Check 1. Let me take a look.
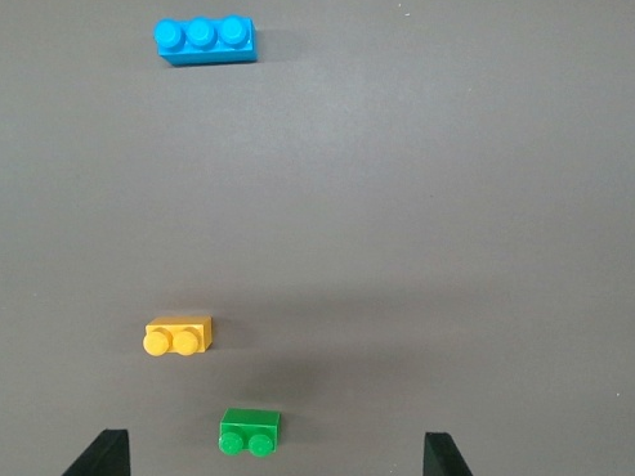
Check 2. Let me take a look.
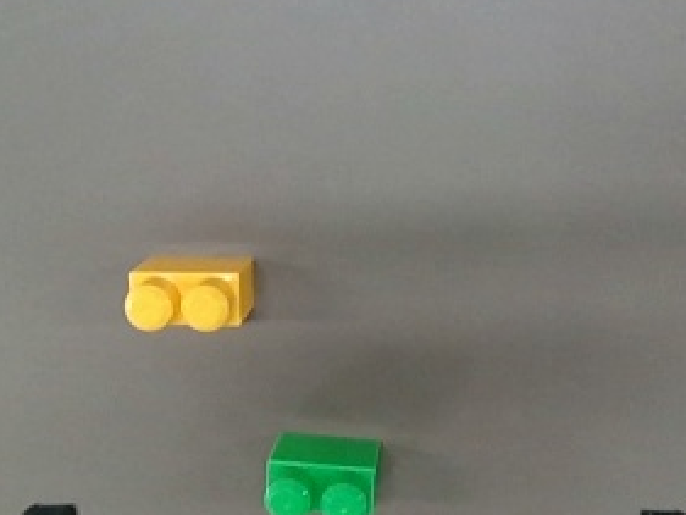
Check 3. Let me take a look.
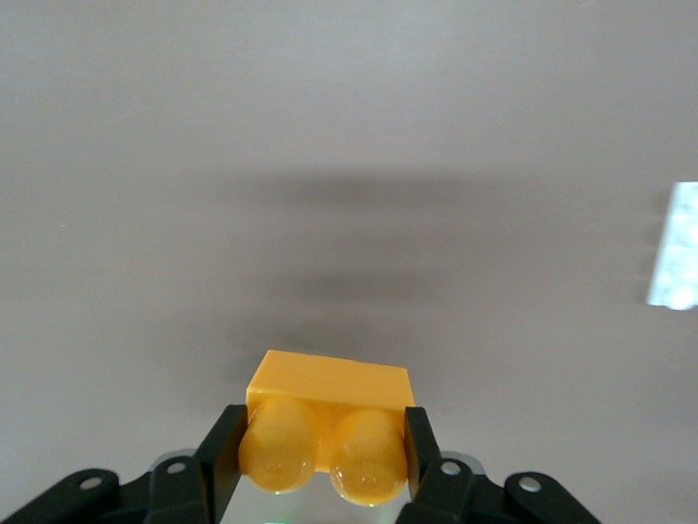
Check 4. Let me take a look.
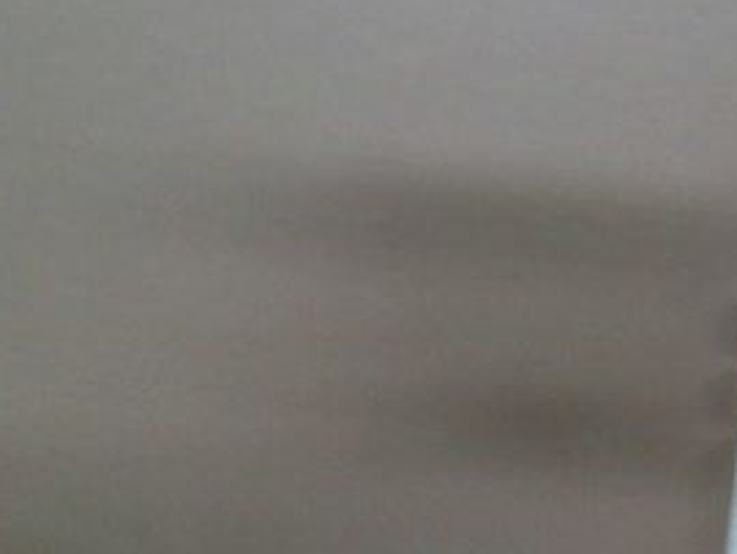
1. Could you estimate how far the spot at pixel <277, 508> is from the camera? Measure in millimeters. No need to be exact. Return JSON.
{"answer_mm": 475}
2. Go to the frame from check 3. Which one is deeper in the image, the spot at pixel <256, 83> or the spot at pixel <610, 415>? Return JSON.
{"answer": "spot at pixel <610, 415>"}
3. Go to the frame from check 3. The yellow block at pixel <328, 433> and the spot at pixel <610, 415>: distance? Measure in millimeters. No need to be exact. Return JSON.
{"answer_mm": 481}
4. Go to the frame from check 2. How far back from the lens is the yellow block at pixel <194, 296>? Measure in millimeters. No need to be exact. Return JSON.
{"answer_mm": 526}
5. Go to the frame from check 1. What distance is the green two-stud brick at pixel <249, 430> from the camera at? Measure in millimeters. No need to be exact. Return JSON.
{"answer_mm": 531}
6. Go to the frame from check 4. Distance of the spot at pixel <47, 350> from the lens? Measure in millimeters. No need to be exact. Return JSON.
{"answer_mm": 469}
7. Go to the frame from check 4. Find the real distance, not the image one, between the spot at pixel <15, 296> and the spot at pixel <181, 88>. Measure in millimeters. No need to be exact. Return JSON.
{"answer_mm": 113}
